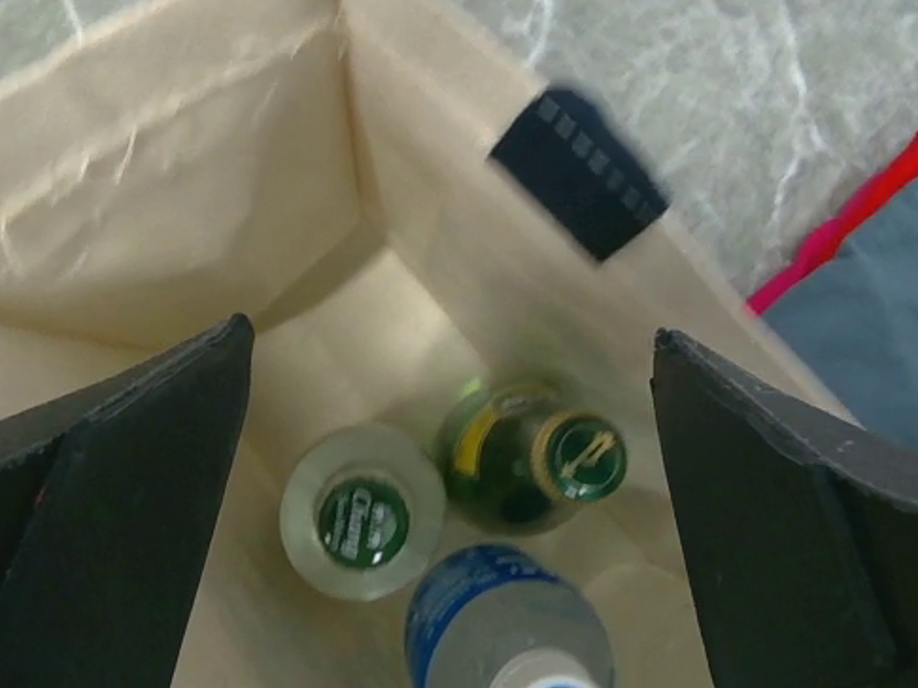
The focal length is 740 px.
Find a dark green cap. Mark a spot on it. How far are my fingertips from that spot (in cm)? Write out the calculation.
Where the fingertips would meet: at (449, 342), depth ≈ 14.9 cm
Dark green cap: at (361, 515), depth ≈ 22.1 cm
Ahead = object depth − fingertip depth = 22.1 − 14.9 = 7.2 cm
Right of the fingertips ≈ -2.9 cm
Down from the fingertips ≈ 6.0 cm
Straight-line distance = √(ahead² + right² + down²) = √(7.2² + (-2.9)² + 6.0²) = 9.8 cm
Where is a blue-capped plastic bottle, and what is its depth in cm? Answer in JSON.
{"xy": [501, 632], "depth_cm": 21.1}
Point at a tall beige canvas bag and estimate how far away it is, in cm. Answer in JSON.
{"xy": [265, 144], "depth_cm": 21.7}
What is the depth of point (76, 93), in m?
0.161
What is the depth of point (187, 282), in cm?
25.5
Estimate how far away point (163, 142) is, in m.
0.188
